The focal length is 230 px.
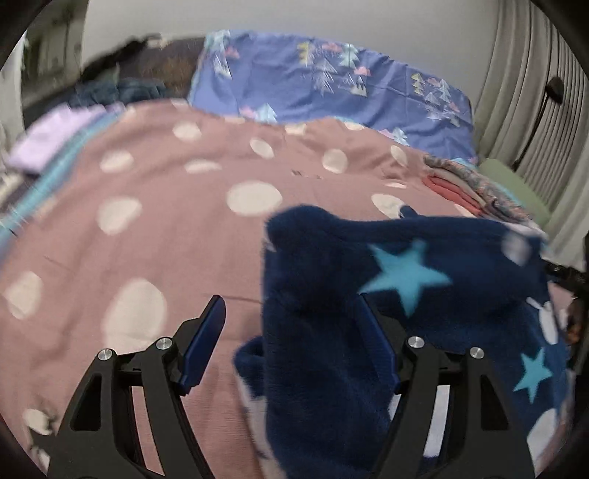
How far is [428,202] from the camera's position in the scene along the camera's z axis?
0.356 metres

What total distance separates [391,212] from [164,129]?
0.512 m

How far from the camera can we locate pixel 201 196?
28.3 cm

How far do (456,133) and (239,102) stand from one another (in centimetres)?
109.5

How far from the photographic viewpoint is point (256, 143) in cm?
52.9

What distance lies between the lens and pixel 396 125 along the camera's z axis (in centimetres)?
86.8

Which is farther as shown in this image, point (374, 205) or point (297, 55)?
point (297, 55)

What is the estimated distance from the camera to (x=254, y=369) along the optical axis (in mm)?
120

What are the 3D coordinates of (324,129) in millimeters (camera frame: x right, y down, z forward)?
(94, -323, 606)

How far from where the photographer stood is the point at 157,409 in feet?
0.135

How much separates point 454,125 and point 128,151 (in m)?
1.385

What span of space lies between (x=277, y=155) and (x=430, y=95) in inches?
38.08

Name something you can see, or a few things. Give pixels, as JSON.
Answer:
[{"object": "blue fleece garment", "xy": [405, 280]}]

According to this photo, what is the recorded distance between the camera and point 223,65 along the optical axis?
27.79 inches

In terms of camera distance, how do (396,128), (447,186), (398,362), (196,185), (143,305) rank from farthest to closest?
(396,128), (447,186), (196,185), (143,305), (398,362)

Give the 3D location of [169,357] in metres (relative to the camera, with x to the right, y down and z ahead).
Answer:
(-0.044, 0.043, 0.065)

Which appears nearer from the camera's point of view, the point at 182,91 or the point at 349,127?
the point at 349,127

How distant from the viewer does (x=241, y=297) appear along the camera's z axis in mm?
183
